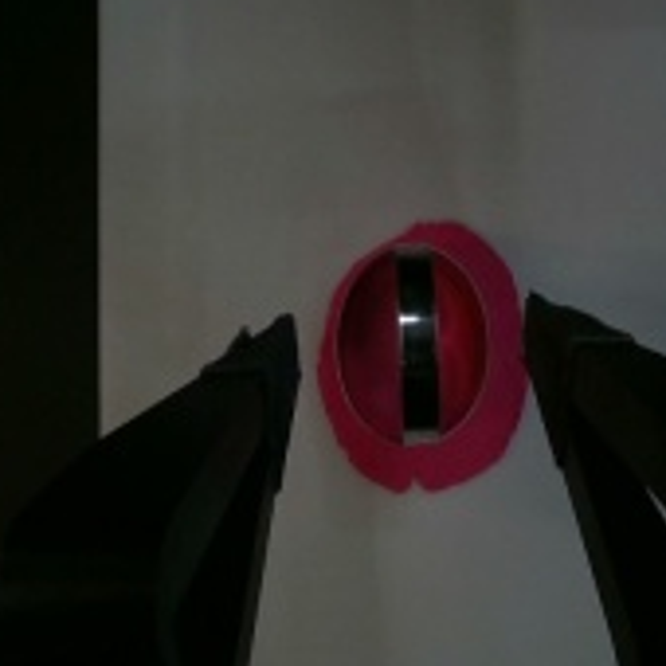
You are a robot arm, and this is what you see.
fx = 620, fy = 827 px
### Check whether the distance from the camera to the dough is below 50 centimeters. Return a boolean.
true

